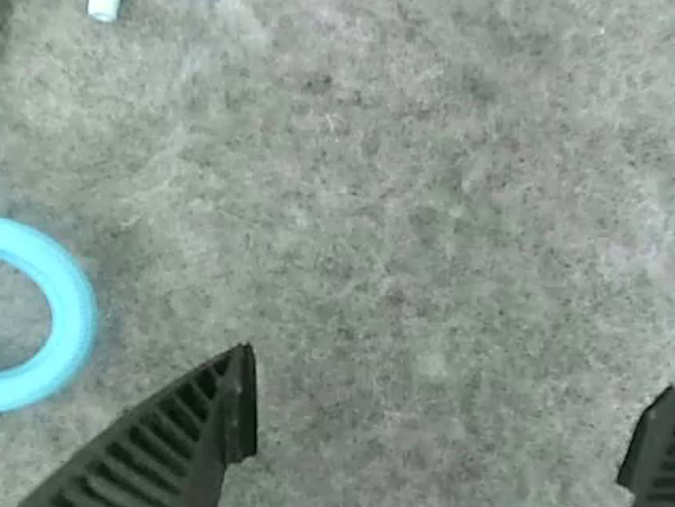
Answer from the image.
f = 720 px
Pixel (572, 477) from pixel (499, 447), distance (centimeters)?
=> ~1.6 centimeters.
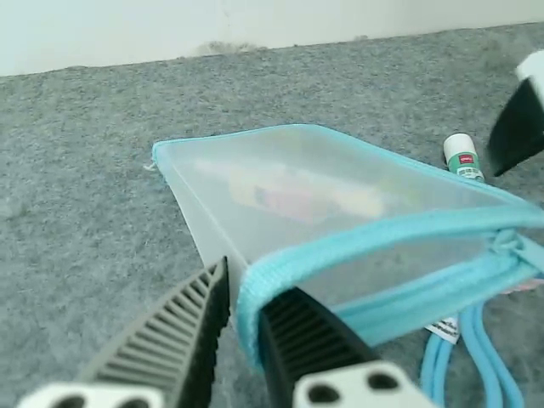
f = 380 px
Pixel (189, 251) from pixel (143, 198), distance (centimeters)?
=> ~6.3 centimeters.
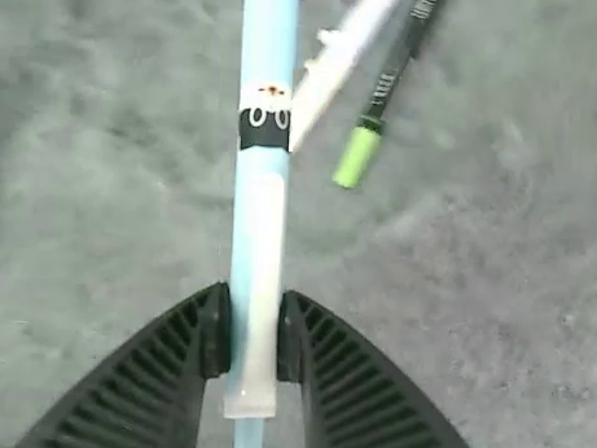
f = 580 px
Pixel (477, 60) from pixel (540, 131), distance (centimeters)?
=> ~4.4 centimeters.
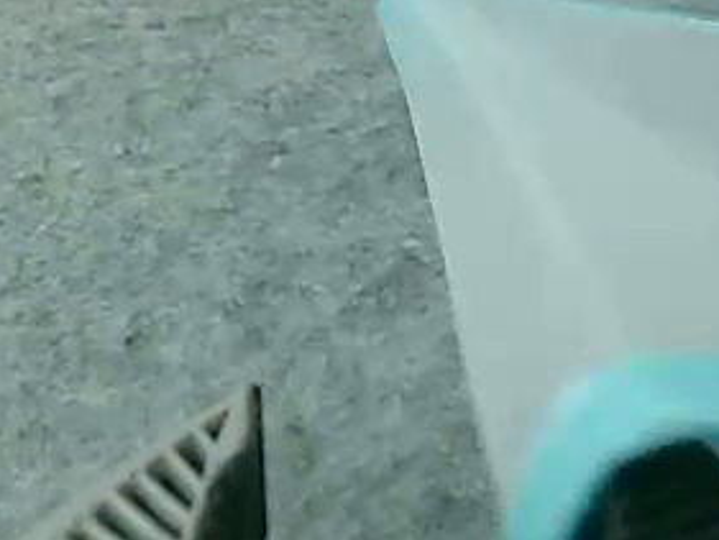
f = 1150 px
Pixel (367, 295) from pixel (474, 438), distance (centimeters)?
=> ~4.9 centimeters.
